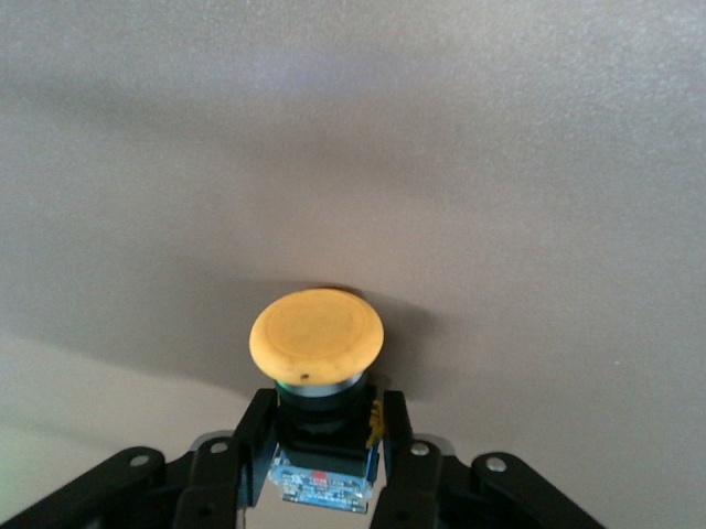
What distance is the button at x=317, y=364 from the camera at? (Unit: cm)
11.7

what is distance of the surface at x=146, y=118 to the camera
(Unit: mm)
120

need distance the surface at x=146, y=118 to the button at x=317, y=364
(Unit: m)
0.084

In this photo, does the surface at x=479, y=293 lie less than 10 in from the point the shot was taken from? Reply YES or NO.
YES.

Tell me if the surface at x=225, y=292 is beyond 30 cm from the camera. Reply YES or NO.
NO.

